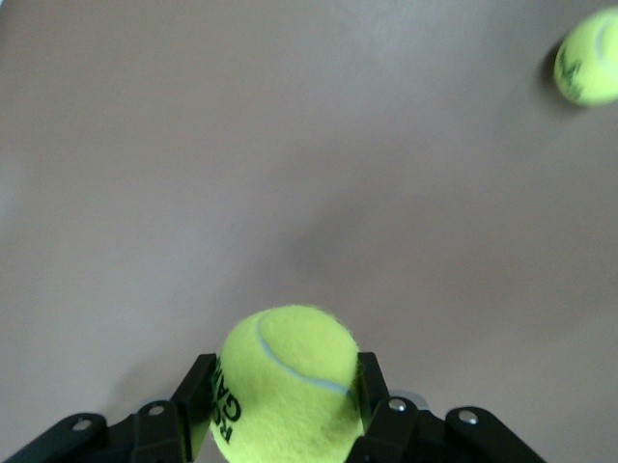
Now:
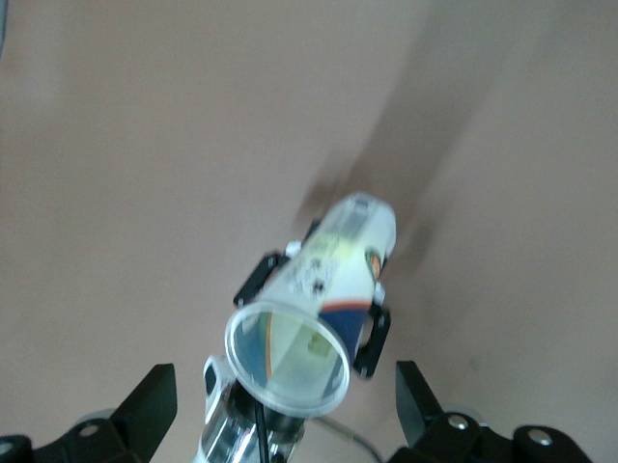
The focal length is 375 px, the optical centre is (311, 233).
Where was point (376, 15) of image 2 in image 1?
[252, 289]
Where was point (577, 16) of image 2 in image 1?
[373, 334]
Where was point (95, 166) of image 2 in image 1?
[4, 303]
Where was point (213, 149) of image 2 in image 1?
[113, 325]
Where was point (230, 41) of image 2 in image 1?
[145, 265]
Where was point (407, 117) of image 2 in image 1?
hidden
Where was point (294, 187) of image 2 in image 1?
[171, 368]
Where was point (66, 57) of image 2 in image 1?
[3, 226]
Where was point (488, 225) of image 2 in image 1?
hidden
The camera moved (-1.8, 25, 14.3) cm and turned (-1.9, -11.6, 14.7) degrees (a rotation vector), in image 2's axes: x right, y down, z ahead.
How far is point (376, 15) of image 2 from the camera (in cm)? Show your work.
In image 1: (252, 289)
Lens distortion: small
With the camera's turn undone = (252, 289) rotated by (1.9, 11.6, -14.7) degrees = (342, 279)
Disparity in y = 279 - 15 = 264 px
Pixels from centre = 279 - 233 = 46 px
Depth = (focal length · move down - pixels from centre · move ahead) / disparity = (375 · 25 - 46 · 14.3) / 264 = (9375 - 657.8) / 264 = 8717.2 / 264 = 33.0 cm
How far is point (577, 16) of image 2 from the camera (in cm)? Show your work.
In image 1: (373, 334)
Lens distortion: small
With the camera's turn undone = (373, 334) rotated by (1.9, 11.6, -14.7) degrees = (477, 297)
Disparity in y = 297 - 16 = 281 px
Pixels from centre = 297 - 233 = 64 px
Depth = (focal length · move down - pixels from centre · move ahead) / disparity = (375 · 25 - 64 · 14.3) / 281 = (9375 - 915.2) / 281 = 8459.8 / 281 = 30.1 cm
